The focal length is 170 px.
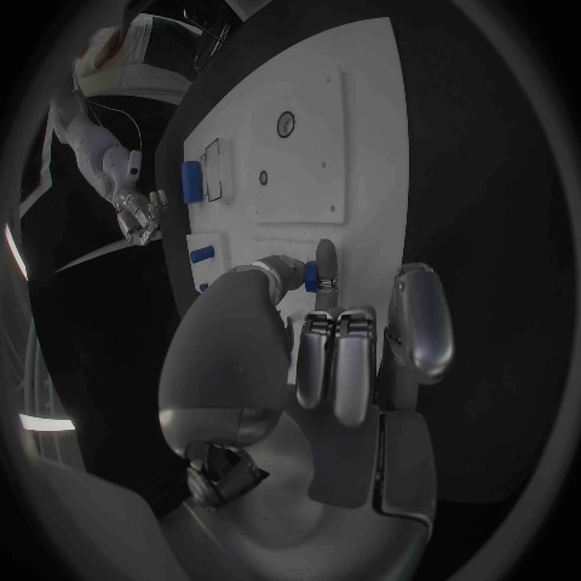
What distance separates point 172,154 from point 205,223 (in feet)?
0.764

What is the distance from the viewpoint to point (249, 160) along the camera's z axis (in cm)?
16.9

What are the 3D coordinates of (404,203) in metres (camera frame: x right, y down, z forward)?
(0.084, -0.053, 0.101)

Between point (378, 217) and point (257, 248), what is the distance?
135mm

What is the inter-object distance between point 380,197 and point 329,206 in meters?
0.042

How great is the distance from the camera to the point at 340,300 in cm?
15.9

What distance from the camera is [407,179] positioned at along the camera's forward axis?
0.309 ft

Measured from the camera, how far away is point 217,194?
190mm

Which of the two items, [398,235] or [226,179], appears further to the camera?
[226,179]

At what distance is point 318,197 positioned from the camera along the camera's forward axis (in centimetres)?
13.2

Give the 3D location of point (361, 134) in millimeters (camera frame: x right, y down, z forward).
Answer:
(54, -100, 102)

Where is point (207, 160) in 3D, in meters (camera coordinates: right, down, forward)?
(-0.123, -0.149, 0.186)

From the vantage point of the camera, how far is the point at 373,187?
111 millimetres

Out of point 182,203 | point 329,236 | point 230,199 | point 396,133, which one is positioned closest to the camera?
point 396,133

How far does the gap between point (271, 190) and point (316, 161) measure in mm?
55

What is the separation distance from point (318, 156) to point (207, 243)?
21.0cm

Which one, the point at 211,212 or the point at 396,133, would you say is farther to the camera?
the point at 211,212

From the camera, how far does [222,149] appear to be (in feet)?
0.556

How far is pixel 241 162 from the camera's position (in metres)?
0.177

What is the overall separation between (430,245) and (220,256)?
0.255 m

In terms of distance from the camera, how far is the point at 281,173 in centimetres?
14.5

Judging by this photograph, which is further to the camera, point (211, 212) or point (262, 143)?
point (211, 212)

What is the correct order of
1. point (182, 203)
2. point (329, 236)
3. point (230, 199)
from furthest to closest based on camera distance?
1. point (182, 203)
2. point (230, 199)
3. point (329, 236)
